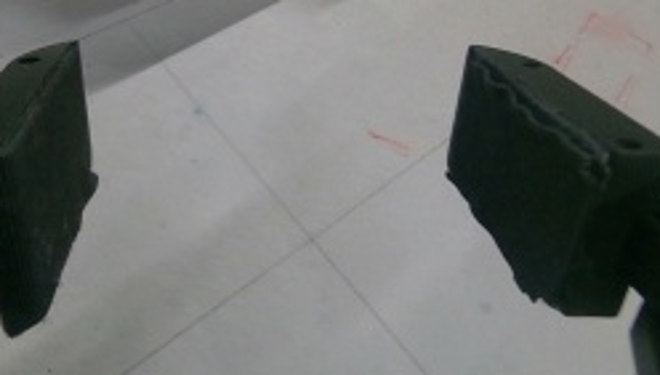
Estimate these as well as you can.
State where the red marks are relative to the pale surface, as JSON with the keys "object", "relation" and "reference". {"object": "red marks", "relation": "on", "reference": "pale surface"}
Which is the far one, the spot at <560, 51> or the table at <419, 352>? spot at <560, 51>
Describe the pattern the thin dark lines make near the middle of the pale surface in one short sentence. The thin lines cross each other to form an X.
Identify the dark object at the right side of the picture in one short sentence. It is one of the gripper's fingers.
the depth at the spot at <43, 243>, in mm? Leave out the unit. 82
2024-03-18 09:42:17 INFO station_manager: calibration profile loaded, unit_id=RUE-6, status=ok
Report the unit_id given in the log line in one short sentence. The unit_id is RUE-6.
